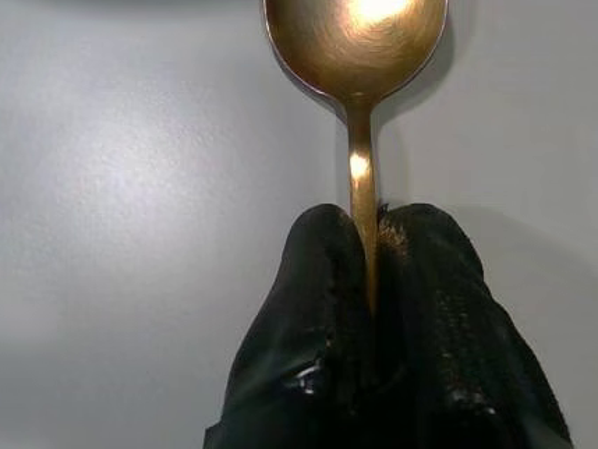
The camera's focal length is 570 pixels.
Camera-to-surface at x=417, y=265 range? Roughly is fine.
8 centimeters
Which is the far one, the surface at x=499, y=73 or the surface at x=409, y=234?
the surface at x=499, y=73
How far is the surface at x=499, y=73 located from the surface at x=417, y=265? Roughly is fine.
6 centimeters
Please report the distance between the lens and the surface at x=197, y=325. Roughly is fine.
11 centimeters
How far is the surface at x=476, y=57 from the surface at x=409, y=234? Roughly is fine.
5 centimeters
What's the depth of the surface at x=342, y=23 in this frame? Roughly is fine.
10 centimeters
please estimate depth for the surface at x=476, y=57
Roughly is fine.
11 centimeters
